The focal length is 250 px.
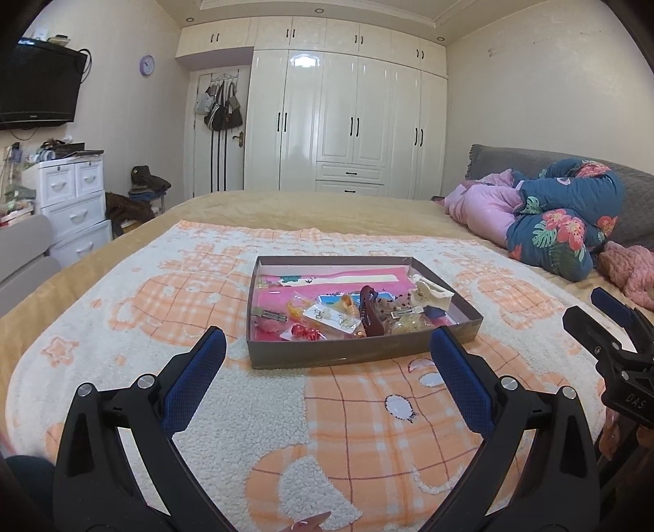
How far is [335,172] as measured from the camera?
2696 mm

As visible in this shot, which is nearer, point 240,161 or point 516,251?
point 516,251

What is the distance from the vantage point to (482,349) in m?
0.278

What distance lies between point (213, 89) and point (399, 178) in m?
2.684

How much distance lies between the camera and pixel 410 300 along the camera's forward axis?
1.123 ft

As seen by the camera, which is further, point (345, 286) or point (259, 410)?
point (345, 286)

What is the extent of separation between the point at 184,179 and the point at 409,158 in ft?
9.682

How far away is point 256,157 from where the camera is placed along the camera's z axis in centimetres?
252.7

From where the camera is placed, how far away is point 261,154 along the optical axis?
99.35 inches

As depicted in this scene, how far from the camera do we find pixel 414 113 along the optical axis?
8.218 ft

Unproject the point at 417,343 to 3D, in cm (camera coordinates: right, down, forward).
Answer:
(10.6, 9.7, 27.0)

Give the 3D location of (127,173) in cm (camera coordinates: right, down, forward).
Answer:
(-182.0, -79.4, 166.6)

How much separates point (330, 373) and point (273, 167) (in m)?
2.674

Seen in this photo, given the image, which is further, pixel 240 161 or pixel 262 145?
pixel 240 161

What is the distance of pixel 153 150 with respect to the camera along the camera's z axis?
203.2 cm

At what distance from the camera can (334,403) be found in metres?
0.203

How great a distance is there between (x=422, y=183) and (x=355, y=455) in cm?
311.2

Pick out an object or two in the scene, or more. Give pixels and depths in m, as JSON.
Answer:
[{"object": "white clip", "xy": [429, 292], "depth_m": 0.325}, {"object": "white wardrobe", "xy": [351, 126], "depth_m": 2.522}, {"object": "blanket", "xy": [163, 327], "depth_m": 0.272}, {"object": "shallow brown tray", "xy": [351, 356], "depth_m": 0.255}]
